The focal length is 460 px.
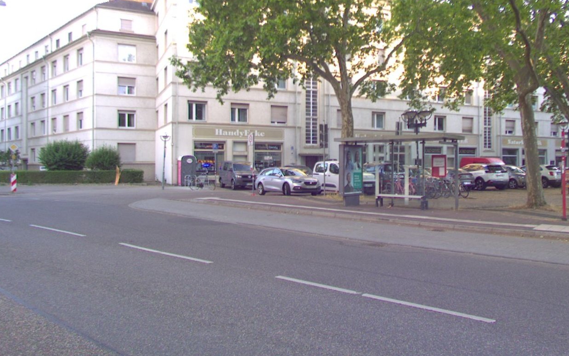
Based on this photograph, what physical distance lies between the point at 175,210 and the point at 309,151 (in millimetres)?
24566

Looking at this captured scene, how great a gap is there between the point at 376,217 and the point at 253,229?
391 centimetres

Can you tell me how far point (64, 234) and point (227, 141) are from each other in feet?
88.2

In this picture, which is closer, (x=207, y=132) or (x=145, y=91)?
(x=207, y=132)

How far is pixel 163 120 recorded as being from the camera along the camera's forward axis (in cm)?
3951

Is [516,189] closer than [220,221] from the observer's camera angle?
No

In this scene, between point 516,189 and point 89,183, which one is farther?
point 89,183

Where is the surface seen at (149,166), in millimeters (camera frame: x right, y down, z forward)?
(-12808, -1090, 43944)

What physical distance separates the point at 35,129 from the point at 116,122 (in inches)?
712

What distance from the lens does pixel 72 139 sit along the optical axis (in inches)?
1809

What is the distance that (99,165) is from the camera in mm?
36601

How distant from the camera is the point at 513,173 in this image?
28.3 m

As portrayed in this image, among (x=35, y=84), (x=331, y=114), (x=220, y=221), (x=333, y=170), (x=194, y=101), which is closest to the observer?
(x=220, y=221)

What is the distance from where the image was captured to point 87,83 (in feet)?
142

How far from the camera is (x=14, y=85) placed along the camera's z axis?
2403 inches

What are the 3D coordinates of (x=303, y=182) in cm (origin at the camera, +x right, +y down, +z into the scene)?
(91, 19, 2189)

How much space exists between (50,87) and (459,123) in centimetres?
4437

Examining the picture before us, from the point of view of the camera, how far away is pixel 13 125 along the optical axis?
6140 centimetres

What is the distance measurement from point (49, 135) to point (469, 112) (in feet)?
149

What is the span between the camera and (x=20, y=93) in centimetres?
5896

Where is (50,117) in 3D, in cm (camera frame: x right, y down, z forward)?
(-2553, -645, 5085)

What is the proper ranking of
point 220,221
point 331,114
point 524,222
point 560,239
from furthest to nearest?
point 331,114 → point 220,221 → point 524,222 → point 560,239

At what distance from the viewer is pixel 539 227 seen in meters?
11.3
